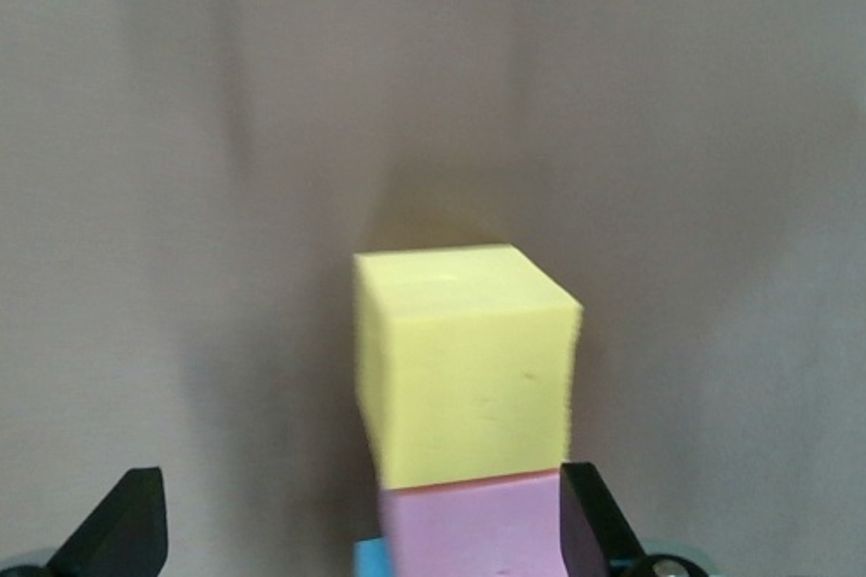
Would you say the pink block at (474, 545) is less than 3 centimetres from the gripper's fingertips? Return JSON.
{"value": false}
Would you say the yellow block at (465, 332) is less than 2 centimetres from the gripper's fingertips? Return JSON.
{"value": false}
